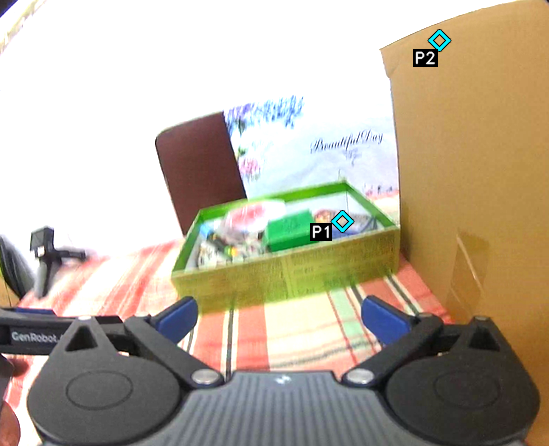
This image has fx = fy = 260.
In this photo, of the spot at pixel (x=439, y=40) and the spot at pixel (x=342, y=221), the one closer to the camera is the spot at pixel (x=439, y=40).
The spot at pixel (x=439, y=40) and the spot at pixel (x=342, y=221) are 26.7 cm apart.
